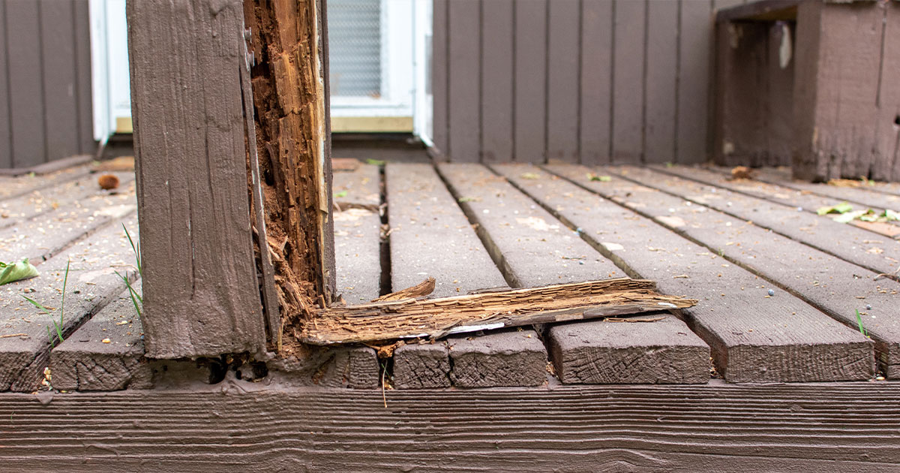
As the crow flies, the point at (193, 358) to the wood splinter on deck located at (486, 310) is 25.8 cm.
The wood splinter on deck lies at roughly 108.4 cm from the camera.
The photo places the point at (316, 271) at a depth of 106.0 cm.
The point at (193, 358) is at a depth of 101.1 cm.
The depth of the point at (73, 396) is 101.6 cm.
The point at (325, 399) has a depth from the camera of 102.2 cm.
